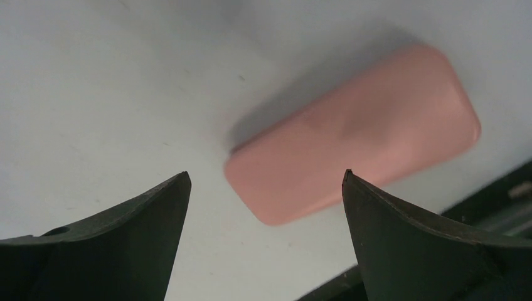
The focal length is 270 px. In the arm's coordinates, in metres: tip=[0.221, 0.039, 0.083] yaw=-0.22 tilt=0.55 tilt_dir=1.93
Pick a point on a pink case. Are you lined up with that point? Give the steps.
Pink case: pixel (390, 125)
Going straight down, the gripper lands at: (287, 147)
Gap right in the image ≈ 0.065 m
Gap up in the image ≈ 0.021 m
Image right, in the arm's axes = (cos(yaw), sin(yaw)) = (cos(-0.22), sin(-0.22)) = (0.976, -0.218)
Image up, in the arm's axes = (-sin(yaw), cos(yaw)) = (0.218, 0.976)
Move = gap right × image right + gap up × image up = 0.065 × (0.976, -0.218) + 0.021 × (0.218, 0.976) = (0.068, 0.006) m
Goal = tip + move = (0.221, 0.039) + (0.068, 0.006) = (0.289, 0.045) m
Distance to move = √(0.068² + 0.006²) = 0.068 m
Lined up (within 0.02 m)? 0.068 ≥ 0.02, so no
